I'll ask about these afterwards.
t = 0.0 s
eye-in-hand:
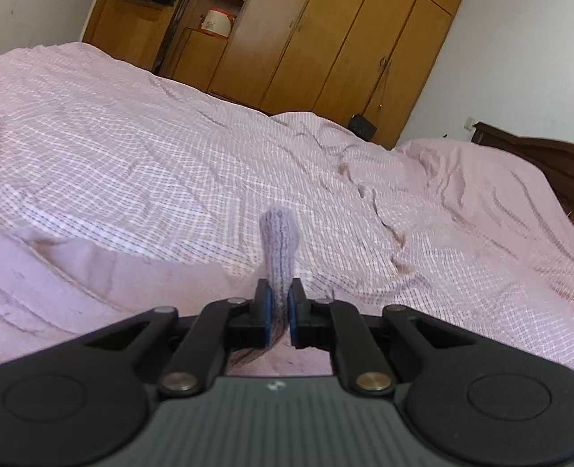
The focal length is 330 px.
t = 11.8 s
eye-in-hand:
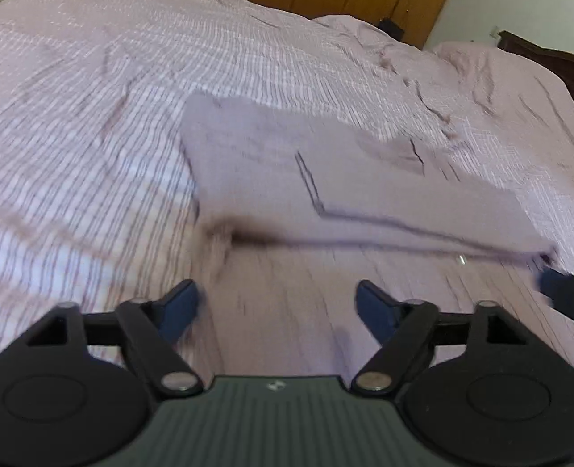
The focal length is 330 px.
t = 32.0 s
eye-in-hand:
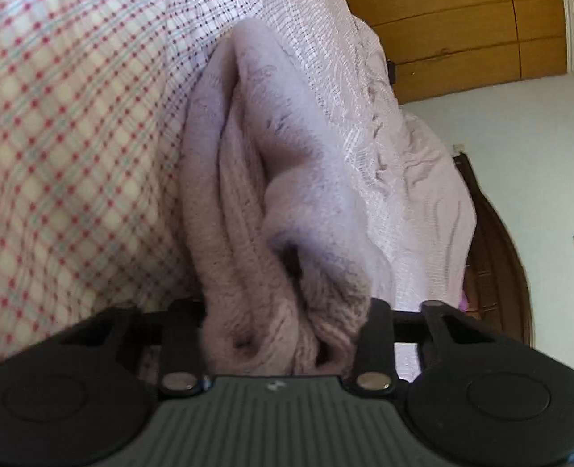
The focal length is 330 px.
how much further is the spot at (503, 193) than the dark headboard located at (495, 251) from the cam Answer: Approximately 0.266 metres.
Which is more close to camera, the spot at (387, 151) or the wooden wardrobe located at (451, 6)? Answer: The spot at (387, 151).
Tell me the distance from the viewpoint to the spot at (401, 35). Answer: Approximately 2.399 metres.
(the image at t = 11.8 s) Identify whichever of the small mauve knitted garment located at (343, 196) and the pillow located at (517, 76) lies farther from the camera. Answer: The pillow.
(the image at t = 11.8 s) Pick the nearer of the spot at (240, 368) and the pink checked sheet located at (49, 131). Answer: The spot at (240, 368).
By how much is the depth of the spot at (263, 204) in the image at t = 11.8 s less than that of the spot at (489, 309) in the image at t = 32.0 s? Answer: 1.251 metres.
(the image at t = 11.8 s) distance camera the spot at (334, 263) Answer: Approximately 0.210 metres.
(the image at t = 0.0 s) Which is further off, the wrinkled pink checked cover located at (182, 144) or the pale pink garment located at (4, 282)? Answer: The wrinkled pink checked cover.
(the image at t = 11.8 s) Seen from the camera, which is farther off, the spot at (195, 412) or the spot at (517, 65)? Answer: The spot at (517, 65).
